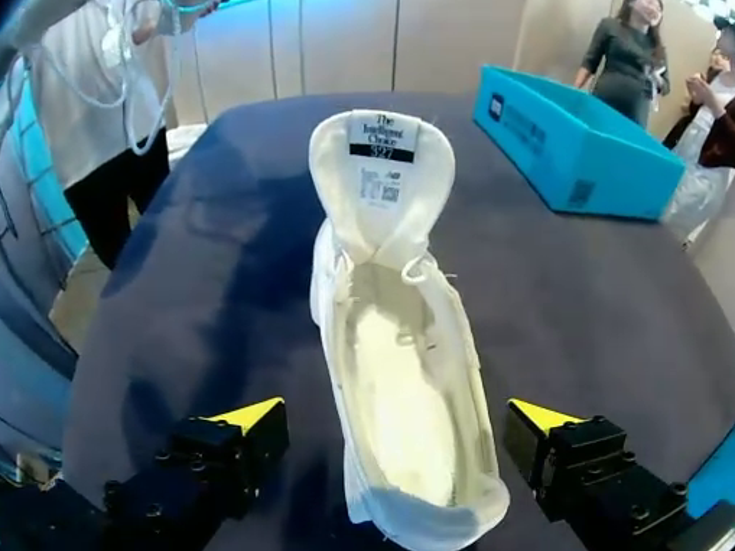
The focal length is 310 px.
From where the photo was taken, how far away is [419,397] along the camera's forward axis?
0.666ft

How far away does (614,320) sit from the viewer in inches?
9.97

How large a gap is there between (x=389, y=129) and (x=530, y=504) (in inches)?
10.59

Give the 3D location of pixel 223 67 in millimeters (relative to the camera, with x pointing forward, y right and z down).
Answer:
(1336, -880, -1234)

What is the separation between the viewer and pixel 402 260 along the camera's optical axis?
0.643ft

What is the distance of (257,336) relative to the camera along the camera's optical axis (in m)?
0.257

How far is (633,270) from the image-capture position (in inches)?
11.92

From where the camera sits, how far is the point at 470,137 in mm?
533

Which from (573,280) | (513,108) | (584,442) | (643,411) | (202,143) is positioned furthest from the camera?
(202,143)

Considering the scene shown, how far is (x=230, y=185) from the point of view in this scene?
42.9 cm

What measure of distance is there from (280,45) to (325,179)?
179.4cm

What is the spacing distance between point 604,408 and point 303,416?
26.3cm

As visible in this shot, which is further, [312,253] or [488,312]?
[312,253]

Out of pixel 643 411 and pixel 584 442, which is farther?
pixel 643 411

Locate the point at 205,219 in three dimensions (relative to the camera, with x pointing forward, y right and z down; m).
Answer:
(0.374, -0.224, -0.079)

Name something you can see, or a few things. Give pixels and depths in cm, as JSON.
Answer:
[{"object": "shoe", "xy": [399, 358], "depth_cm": 22.0}]

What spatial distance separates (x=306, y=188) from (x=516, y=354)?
334mm

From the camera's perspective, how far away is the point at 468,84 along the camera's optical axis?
1410mm
